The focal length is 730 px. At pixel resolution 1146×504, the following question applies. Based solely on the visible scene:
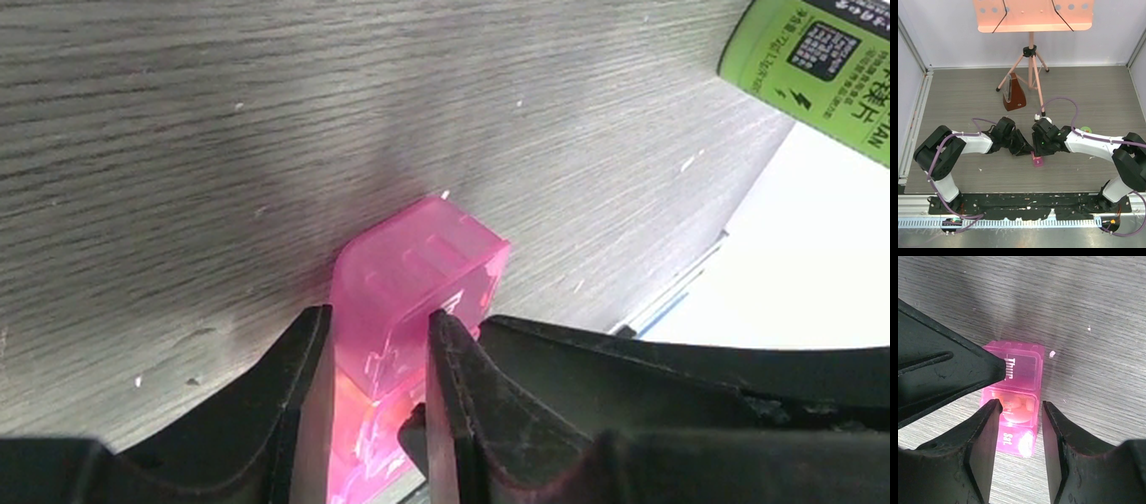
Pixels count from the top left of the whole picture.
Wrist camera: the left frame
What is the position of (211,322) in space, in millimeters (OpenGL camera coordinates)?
(-42, -13, -129)

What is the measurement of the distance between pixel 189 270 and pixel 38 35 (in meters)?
0.051

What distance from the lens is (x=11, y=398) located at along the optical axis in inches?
3.98

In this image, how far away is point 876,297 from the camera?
2.117 feet

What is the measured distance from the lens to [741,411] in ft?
0.531

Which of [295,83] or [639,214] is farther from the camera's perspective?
[639,214]

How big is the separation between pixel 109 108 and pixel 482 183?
11.3 centimetres

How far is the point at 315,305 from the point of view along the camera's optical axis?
152 millimetres

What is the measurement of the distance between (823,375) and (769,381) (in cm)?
1.0

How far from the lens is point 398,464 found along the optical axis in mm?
188

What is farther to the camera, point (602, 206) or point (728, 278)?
point (728, 278)

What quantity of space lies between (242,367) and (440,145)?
62 mm

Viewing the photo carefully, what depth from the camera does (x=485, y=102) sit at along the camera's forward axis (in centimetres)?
16.0

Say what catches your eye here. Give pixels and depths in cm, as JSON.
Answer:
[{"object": "pill box", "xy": [423, 253], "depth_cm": 14.8}]

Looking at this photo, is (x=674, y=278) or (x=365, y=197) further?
(x=674, y=278)

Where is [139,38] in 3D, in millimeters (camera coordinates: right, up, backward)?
(-36, 25, -82)

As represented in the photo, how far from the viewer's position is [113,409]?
12.2cm

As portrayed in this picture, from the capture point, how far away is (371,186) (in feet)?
0.474
